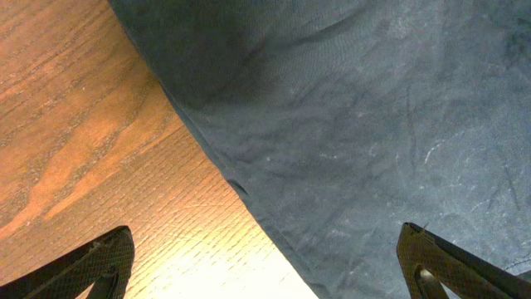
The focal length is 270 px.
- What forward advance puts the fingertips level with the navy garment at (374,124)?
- Around 13.0 cm.
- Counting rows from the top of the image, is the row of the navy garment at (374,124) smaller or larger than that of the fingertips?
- Smaller.
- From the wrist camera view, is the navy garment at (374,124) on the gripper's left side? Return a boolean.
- False
